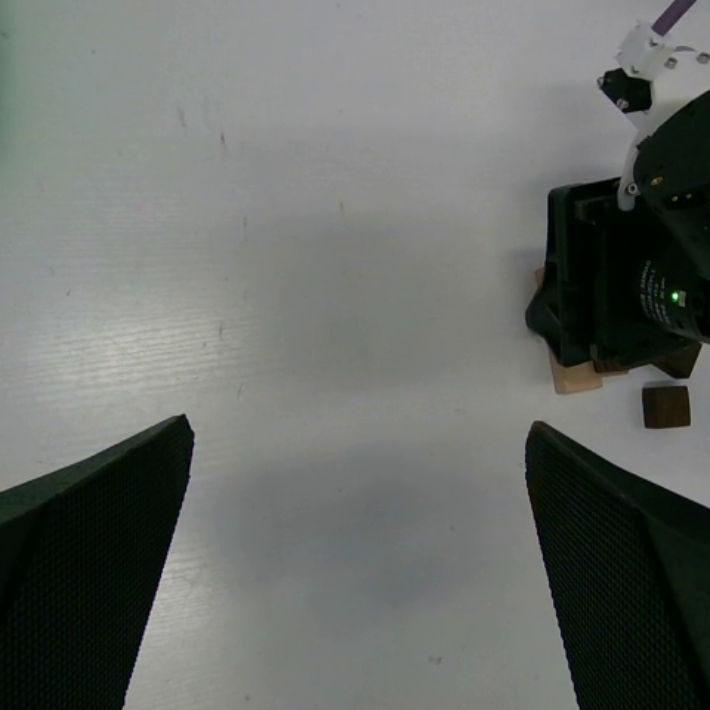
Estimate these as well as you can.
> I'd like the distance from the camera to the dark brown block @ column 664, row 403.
About 0.416 m.
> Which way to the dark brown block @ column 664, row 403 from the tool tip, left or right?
Right.
